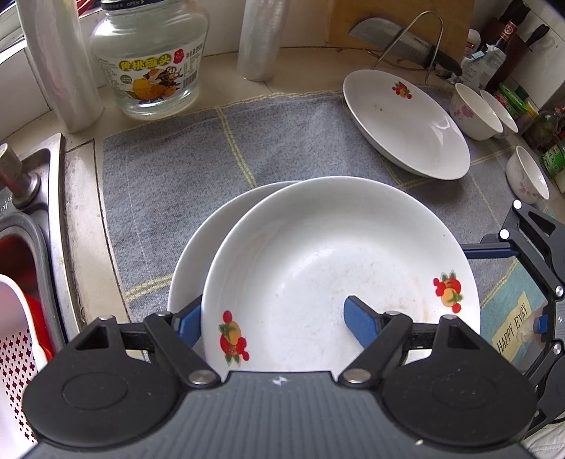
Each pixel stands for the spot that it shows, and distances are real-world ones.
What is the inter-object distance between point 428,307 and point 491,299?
0.147 m

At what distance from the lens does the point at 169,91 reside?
0.206 metres

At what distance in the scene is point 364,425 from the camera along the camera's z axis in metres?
0.042

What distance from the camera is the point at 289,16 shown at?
0.896ft

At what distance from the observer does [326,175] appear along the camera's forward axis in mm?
228

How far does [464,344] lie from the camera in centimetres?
7.0

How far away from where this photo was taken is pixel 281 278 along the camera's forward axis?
0.522 feet

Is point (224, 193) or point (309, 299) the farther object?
point (224, 193)

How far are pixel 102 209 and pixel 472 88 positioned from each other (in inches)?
28.34

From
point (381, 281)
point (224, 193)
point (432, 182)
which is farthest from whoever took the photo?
point (432, 182)

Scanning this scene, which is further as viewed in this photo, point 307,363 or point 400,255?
point 400,255

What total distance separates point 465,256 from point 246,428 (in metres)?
0.175

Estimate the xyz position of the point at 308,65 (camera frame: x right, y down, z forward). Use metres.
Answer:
(0.039, -0.243, 0.313)

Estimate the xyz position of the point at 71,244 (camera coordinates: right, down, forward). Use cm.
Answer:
(-17.1, 0.5, 16.6)

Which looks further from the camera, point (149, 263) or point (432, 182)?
point (432, 182)

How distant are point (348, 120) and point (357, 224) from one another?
163mm

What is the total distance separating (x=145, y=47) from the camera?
148mm

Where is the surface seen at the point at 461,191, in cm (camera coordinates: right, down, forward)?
(23.1, -6.0, 27.5)

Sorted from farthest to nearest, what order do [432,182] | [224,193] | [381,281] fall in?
1. [432,182]
2. [224,193]
3. [381,281]

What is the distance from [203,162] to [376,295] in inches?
6.82

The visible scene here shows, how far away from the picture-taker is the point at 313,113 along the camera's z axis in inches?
10.30

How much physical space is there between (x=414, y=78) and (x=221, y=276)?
0.471 meters

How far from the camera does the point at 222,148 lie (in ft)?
0.739
